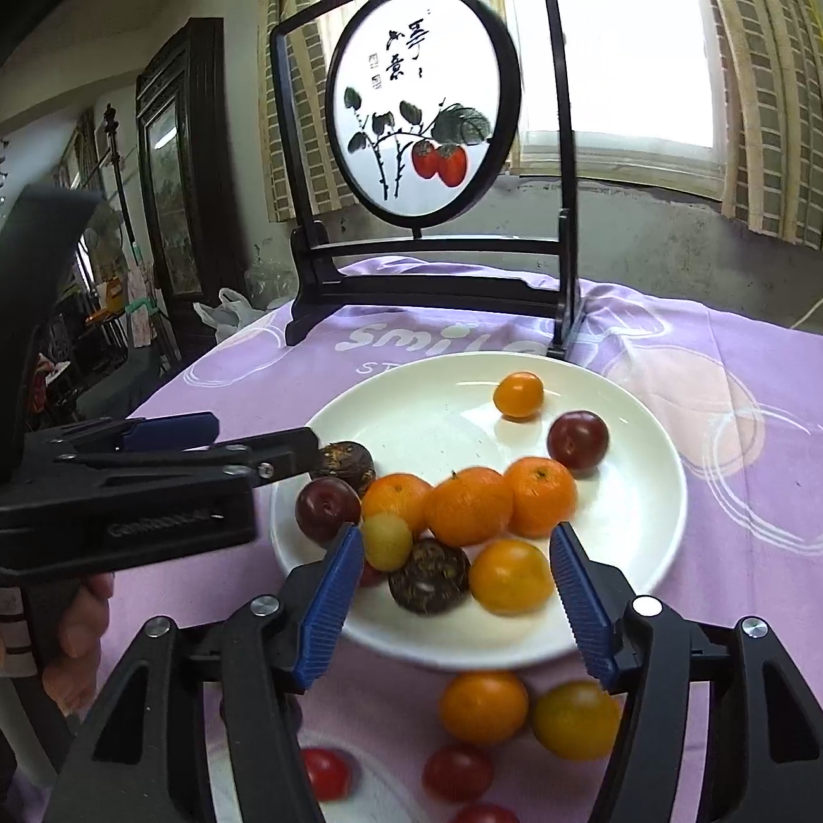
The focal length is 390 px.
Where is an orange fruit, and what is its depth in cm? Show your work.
Pixel: (545, 496)
Opposite edges: (539, 457), (544, 536)
Span in the image = sqrt((544 - 539)^2 + (536 - 457)^2) = 79 px
Real span: about 4.3 cm
Depth = focal length * real span / span in the image = 390 * 4.3 / 79 = 21.2 cm
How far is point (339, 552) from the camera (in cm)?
10.0
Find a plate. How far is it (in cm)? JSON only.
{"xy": [425, 418], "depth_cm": 30.9}
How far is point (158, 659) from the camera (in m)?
0.049
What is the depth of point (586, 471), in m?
0.248
